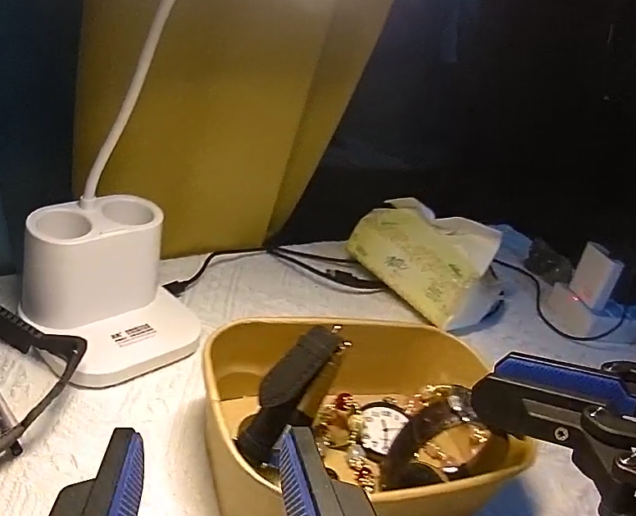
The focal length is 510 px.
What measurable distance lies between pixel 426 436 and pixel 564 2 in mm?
944

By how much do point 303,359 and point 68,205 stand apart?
17.6cm

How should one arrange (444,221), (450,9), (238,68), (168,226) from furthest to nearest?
(450,9) → (444,221) → (168,226) → (238,68)

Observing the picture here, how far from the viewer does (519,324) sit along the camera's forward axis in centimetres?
46.6

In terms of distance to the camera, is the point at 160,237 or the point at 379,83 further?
the point at 379,83

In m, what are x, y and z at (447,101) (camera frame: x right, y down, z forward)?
(0.178, -0.206, 0.634)

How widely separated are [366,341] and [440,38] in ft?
1.514

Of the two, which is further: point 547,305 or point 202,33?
point 547,305

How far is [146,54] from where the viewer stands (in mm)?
242

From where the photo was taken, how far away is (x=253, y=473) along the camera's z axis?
0.547ft

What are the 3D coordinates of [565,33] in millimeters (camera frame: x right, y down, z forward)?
(495, -432, 826)

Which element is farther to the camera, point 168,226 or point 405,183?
point 405,183

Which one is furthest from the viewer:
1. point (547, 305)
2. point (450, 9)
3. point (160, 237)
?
point (450, 9)

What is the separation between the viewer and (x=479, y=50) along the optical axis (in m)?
0.666

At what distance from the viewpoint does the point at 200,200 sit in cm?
38.4

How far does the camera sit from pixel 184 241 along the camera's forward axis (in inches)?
15.75

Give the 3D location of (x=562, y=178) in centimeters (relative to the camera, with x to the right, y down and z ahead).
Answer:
(46.7, -15.5, 86.9)

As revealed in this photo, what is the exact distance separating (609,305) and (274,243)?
1.246 ft

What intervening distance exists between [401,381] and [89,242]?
20.5cm

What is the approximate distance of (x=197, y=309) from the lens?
13.79 inches

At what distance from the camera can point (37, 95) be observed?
28.9 centimetres

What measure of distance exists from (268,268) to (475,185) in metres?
0.424

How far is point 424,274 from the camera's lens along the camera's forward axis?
39.8 centimetres
